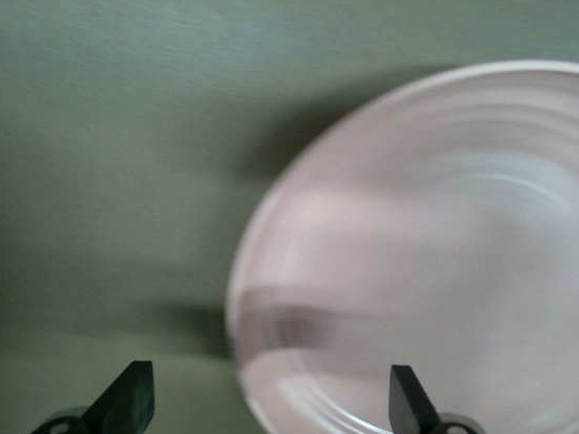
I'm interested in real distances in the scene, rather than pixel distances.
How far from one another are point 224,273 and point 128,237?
43 mm

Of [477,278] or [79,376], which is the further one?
[79,376]

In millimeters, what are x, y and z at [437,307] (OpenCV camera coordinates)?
(65, 40, 174)

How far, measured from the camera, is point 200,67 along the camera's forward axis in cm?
14.9

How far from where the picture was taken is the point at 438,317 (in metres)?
0.18

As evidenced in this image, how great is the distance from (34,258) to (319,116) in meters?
0.14

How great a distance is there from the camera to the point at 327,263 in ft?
0.56

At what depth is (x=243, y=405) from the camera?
195 mm

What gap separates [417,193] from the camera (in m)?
0.16

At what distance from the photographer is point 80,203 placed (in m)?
0.17

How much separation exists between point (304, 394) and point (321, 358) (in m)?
0.02

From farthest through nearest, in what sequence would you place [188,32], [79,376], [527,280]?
[79,376]
[527,280]
[188,32]

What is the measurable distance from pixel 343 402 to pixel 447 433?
0.309 feet

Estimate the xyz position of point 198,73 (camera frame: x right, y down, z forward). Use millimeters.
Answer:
(-33, -52, 150)

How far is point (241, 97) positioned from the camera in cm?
15.2

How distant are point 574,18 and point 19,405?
0.958 ft

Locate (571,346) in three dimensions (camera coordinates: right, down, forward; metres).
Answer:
(0.128, 0.059, 0.177)

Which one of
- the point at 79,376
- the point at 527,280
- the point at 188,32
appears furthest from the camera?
the point at 79,376

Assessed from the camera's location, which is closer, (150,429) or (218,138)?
(218,138)

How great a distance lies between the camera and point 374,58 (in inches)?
5.75

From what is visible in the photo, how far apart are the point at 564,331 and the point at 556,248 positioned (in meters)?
0.04

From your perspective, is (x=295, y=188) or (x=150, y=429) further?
(x=150, y=429)

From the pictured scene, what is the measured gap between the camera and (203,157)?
159 mm
